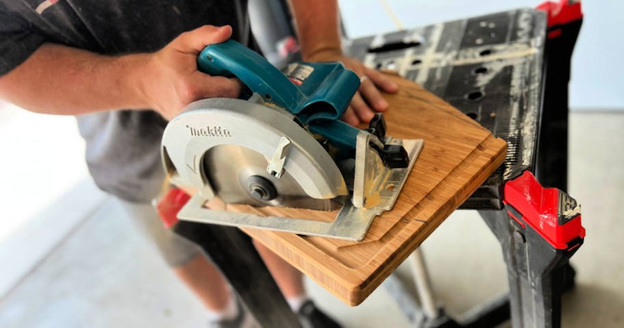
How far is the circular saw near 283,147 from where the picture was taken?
0.869 metres
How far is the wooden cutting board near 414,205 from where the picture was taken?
0.906 metres
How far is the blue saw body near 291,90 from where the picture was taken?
0.945 metres
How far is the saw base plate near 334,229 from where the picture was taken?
0.913 metres
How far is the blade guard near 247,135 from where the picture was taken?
0.885 metres
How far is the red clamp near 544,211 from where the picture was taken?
0.857 metres
